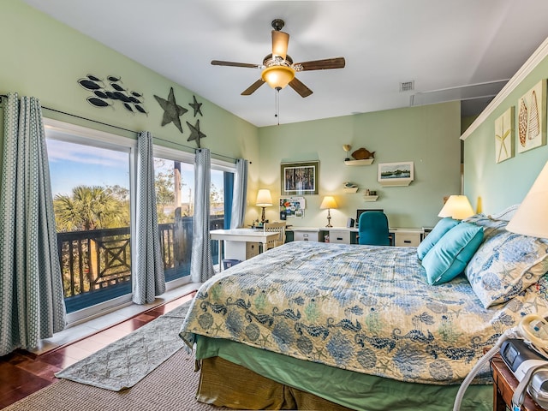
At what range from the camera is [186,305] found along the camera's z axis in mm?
3084

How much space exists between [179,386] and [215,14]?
2.88 m

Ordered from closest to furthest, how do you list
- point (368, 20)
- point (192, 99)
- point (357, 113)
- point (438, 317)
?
point (438, 317) < point (368, 20) < point (192, 99) < point (357, 113)

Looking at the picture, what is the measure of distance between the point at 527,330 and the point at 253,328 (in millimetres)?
1162

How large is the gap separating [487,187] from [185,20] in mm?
3408

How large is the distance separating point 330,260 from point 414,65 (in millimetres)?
2570

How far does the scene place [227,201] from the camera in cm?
500

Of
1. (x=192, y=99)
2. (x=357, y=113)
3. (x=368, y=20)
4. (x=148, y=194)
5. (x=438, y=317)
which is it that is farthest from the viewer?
(x=357, y=113)

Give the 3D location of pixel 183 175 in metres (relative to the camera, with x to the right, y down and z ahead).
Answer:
(-1.34, -0.44, 4.02)

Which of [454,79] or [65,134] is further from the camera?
[454,79]

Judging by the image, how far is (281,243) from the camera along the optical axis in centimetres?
416

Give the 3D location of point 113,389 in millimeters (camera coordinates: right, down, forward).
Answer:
(-1014, 1161, 1707)

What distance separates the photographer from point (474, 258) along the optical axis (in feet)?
5.19

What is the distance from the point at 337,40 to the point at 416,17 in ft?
2.27

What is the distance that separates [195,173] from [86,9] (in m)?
2.14

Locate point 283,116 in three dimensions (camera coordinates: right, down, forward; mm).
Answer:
(181, -1641, 4953)

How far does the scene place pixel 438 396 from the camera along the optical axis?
1202 mm

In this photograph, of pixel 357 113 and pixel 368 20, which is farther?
pixel 357 113

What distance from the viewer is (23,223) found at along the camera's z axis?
2.15 m

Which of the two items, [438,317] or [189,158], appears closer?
[438,317]

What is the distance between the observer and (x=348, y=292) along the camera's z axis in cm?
148

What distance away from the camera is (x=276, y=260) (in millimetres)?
2135

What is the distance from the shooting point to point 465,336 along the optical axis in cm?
116
